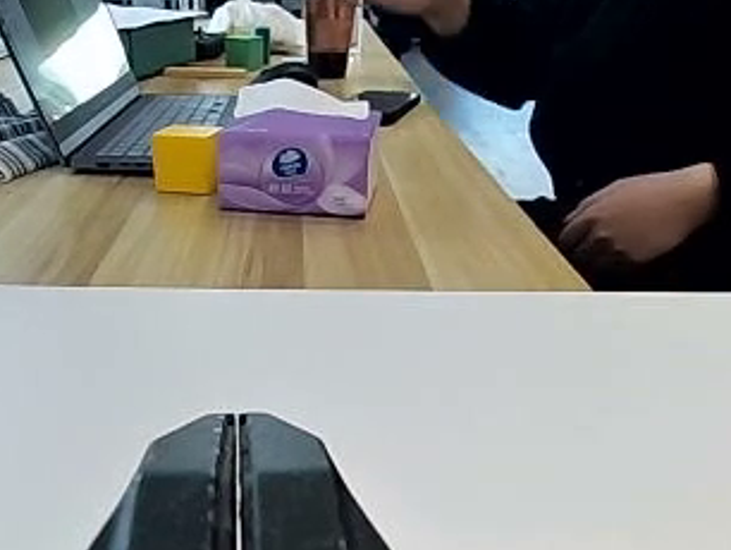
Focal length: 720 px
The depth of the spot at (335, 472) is 76 mm.
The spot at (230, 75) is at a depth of 1236 mm.
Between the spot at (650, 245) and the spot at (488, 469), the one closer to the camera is the spot at (488, 469).
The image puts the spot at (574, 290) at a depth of 500 mm.
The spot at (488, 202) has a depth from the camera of 673 mm.
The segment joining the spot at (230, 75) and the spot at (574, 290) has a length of 881 mm.
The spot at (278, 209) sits 592 mm from the camera.
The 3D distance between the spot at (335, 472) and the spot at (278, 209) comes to 525 mm.
